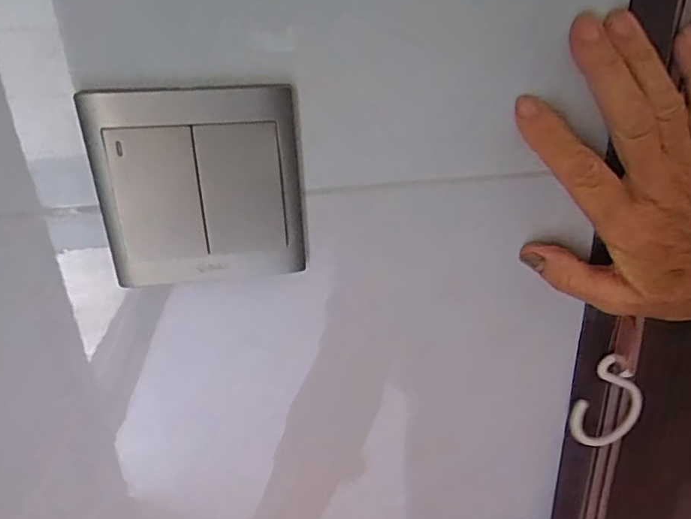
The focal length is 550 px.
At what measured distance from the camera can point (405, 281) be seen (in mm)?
606

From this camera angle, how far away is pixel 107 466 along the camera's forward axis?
96.5cm

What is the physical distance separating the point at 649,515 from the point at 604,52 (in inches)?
14.35

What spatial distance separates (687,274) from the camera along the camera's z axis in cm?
25.8

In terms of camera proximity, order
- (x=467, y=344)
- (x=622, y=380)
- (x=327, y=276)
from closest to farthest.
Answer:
1. (x=622, y=380)
2. (x=327, y=276)
3. (x=467, y=344)

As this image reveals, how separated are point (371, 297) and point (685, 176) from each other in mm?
394

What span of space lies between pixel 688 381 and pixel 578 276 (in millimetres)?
160

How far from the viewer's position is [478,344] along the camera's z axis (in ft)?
2.18

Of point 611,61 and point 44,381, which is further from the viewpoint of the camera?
point 44,381

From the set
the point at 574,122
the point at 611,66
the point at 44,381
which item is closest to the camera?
the point at 611,66

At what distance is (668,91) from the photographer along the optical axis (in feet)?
0.80

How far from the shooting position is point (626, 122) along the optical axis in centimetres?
24.0

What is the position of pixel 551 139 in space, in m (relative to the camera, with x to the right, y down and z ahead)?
(0.096, -0.056, 0.249)

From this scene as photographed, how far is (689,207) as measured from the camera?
0.839 ft

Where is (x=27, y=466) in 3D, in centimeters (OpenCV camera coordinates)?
(-51.3, 33.6, 91.0)

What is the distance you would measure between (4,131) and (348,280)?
4.106 feet

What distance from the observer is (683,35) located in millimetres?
250

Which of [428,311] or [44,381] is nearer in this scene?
[428,311]

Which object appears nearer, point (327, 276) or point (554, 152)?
point (554, 152)

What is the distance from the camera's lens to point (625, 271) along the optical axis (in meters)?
0.26

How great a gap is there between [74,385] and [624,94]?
100.6 centimetres

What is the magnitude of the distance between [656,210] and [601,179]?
3.5 centimetres

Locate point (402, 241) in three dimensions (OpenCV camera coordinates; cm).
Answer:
(6.1, -1.8, 56.7)
